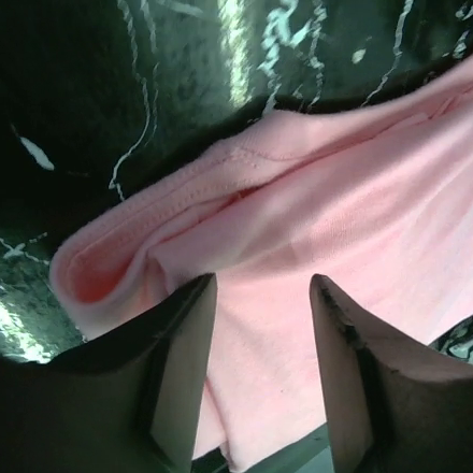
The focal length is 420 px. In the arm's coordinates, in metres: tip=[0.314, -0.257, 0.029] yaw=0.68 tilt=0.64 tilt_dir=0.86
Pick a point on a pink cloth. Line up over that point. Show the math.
Pink cloth: at (387, 197)
Where the gripper would land: (260, 281)
Gap right in the image: about 0.053 m
Gap up in the image: about 0.018 m
Image right, in the arm's axes = (cos(yaw), sin(yaw)) = (cos(0.68), sin(0.68)) = (0.778, 0.629)
Image up, in the arm's axes = (-sin(yaw), cos(yaw)) = (-0.629, 0.778)
Move = gap right * image right + gap up * image up = 0.053 * (0.778, 0.629) + 0.018 * (-0.629, 0.778) = (0.030, 0.047) m
Goal = tip + move = (0.314, -0.257) + (0.030, 0.047) = (0.344, -0.210) m
Distance to move = sqrt(0.030^2 + 0.047^2) = 0.056 m
Lined up to begin with (within 0.02 m)? 0.056 >= 0.02, so no
